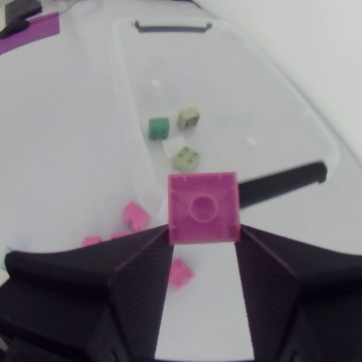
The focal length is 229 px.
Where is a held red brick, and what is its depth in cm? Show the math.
Pixel: (203, 205)
Edge pixels: (168, 209), (239, 207)
Span in the image = √((239 - 168)² + (209 - 207)²) = 71 px
True span ≈ 3.0 cm
Distance from the camera = focal length × true span / span in the image = 229 × 3.0 / 71 = 9.7 cm
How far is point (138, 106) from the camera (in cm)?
40.1
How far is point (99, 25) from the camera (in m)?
0.549
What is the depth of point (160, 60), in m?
0.329
